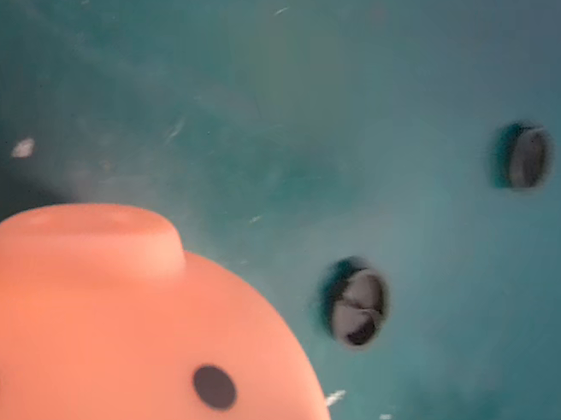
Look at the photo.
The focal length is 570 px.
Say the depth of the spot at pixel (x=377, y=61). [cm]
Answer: 26.8 cm
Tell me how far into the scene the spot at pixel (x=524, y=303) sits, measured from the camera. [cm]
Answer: 39.6 cm
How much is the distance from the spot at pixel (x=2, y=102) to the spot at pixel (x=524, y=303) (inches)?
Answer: 12.8 in
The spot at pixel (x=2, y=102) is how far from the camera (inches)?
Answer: 6.1 in
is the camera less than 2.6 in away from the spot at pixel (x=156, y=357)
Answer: No
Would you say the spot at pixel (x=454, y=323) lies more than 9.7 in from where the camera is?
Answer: Yes
